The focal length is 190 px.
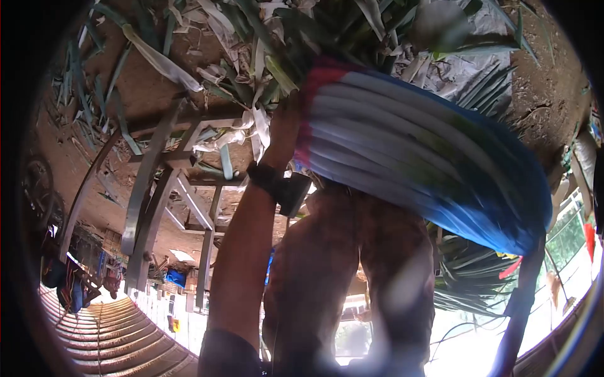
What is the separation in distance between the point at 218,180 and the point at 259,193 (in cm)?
44.9

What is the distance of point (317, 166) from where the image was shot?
0.406 m

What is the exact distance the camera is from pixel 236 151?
0.561 meters

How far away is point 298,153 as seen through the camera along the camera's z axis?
41.4 centimetres

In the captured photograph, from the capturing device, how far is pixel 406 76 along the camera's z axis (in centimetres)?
36.8

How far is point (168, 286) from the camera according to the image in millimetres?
2980

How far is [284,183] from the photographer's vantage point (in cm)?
30.1

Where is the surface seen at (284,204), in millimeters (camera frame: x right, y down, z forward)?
(-47, 20, 292)

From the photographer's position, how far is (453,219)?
1.023 ft

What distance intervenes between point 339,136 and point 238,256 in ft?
0.861

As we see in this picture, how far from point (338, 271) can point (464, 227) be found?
27.7cm

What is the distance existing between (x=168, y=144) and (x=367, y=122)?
0.558m

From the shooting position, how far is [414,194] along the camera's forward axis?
338 mm

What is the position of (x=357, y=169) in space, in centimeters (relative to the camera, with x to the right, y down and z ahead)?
(8.2, -4.3, 37.1)

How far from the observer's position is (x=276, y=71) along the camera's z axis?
1.142 ft

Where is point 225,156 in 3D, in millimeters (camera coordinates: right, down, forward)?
(-287, -113, 559)

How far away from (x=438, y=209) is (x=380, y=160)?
152mm
